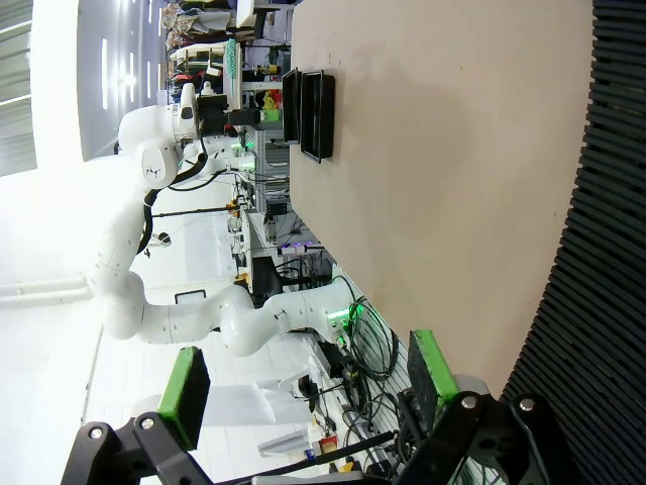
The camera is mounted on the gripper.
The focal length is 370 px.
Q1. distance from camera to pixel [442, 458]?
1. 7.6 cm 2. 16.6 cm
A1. 1.

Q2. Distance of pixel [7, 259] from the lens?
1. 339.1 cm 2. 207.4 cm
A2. 1.

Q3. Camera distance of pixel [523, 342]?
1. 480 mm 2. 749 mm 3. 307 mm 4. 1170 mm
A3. 3.

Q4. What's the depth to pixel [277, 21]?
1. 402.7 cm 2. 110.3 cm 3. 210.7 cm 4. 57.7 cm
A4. 1.

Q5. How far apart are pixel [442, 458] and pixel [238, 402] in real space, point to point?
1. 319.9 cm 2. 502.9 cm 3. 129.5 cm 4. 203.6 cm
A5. 3.

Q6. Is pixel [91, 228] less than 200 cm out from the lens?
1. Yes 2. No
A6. 2.

